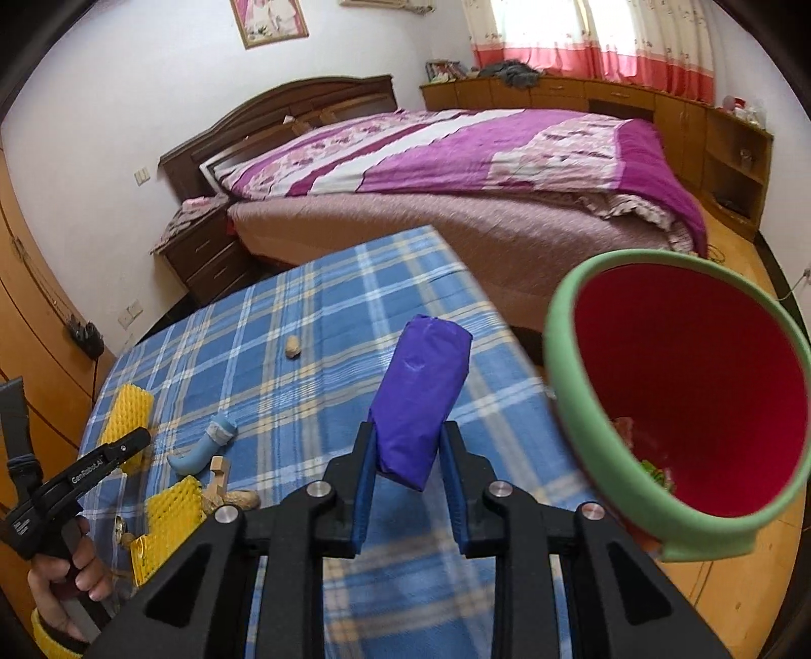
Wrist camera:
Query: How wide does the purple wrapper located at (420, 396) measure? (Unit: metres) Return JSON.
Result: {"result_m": 0.031}
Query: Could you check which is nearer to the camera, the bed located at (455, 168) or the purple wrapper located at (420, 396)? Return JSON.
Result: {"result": "purple wrapper"}
